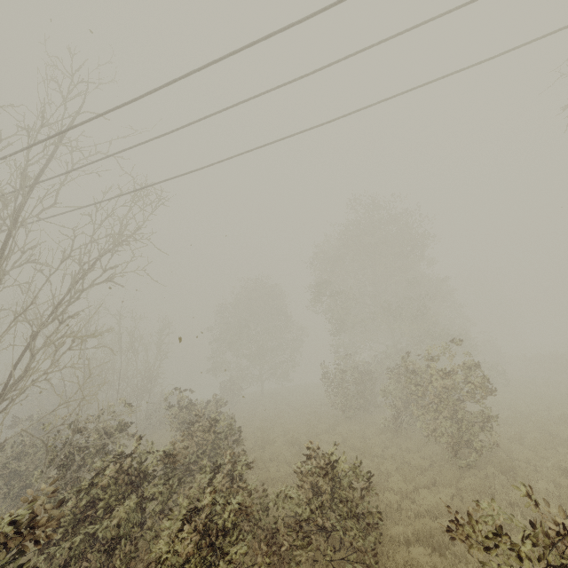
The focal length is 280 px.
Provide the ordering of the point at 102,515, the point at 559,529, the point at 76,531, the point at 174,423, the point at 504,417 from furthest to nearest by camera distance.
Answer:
the point at 504,417
the point at 174,423
the point at 102,515
the point at 76,531
the point at 559,529

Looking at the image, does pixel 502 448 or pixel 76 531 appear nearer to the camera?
pixel 76 531

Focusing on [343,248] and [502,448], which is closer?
[502,448]

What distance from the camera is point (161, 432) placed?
70.4ft

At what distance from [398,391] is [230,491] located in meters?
10.8

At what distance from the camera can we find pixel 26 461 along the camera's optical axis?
1070cm

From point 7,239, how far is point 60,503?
311 inches

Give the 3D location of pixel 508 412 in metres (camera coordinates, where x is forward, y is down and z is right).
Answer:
(15.45, 6.97, 12.24)

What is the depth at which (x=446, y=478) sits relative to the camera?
8.78m

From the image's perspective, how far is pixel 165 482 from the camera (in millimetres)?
6906

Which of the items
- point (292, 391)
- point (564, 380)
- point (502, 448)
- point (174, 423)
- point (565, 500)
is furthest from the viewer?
point (292, 391)

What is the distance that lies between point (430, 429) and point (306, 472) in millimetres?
6441

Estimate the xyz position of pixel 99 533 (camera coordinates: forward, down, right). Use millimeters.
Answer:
(5484, 4825, -3556)

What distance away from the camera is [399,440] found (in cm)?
1265

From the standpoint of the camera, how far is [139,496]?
613 centimetres

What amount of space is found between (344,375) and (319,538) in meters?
13.0

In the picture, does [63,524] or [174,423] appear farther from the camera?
[174,423]

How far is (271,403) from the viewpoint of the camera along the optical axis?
98.1 feet

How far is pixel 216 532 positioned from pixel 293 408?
820 inches

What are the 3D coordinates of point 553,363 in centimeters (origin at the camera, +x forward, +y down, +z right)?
(2455, 687, 2328)

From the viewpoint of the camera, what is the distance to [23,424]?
17.6m

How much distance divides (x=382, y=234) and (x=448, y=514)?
19805 millimetres
